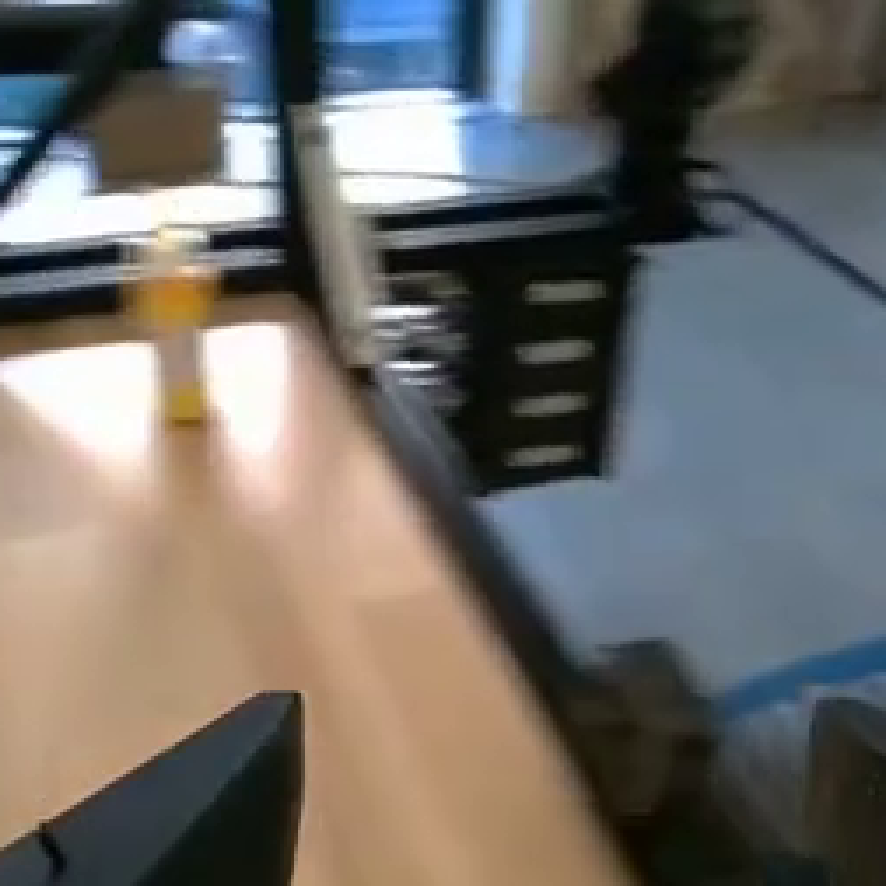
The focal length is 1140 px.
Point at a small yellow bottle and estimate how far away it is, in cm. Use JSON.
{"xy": [176, 278], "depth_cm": 54.1}
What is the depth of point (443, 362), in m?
0.778
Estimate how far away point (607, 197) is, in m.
0.796
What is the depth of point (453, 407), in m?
0.801
